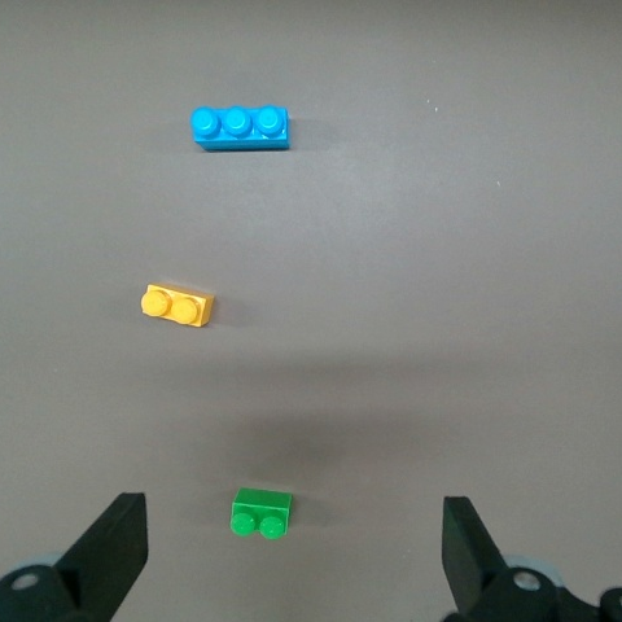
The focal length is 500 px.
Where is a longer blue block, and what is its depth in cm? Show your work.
Pixel: (237, 128)
Edge pixels: (194, 130), (288, 126)
Apparent span = sqrt((288 - 194)^2 + (130 - 126)^2) = 94 px
True span: about 9.3 cm
Depth = focal length * true span / apparent span = 500 * 9.3 / 94 = 49.5 cm
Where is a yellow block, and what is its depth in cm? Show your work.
Pixel: (188, 307)
Edge pixels: (143, 297), (210, 312)
Apparent span = sqrt((210 - 143)^2 + (312 - 297)^2) = 69 px
True span: about 6.9 cm
Depth = focal length * true span / apparent span = 500 * 6.9 / 69 = 50.0 cm
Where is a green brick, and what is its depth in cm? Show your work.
Pixel: (261, 511)
Edge pixels: (231, 510), (290, 516)
Apparent span = sqrt((290 - 231)^2 + (516 - 510)^2) = 59 px
True span: about 6.3 cm
Depth = focal length * true span / apparent span = 500 * 6.3 / 59 = 53.4 cm
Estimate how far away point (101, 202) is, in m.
0.547
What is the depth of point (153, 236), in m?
0.552
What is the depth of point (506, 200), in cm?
54.6
